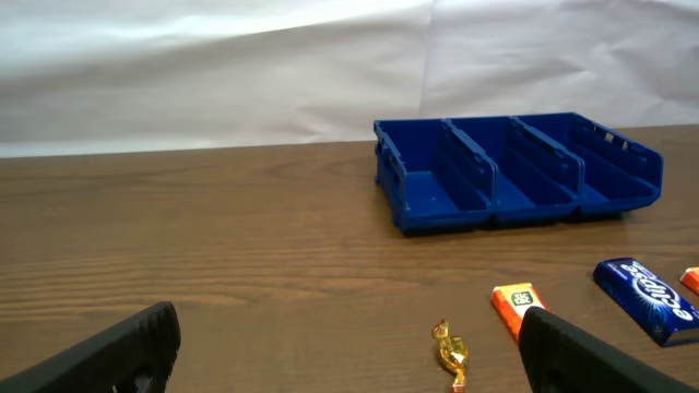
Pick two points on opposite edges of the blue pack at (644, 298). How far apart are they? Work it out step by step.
Physical size ≈ 4.1 cm
Edge pixels: (629, 315), (662, 281)
Size in the image = √((662 − 629)² + (315 − 281)²) = 47 px
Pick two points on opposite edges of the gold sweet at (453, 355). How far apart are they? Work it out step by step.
Physical size ≈ 2.2 cm
Edge pixels: (440, 360), (468, 351)
Size in the image = √((468 − 440)² + (360 − 351)²) = 29 px
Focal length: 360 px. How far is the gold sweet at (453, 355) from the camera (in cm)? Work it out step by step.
Depth = focal length × physical size / size in the image = 360 × 2.2 / 29 = 27.3 cm
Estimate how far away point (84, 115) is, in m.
0.55
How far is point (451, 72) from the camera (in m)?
0.56
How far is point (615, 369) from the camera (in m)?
0.06
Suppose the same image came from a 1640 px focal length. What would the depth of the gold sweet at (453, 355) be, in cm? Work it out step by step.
Depth = focal length × physical size / size in the image = 1640 × 2.2 / 29 = 124.4 cm
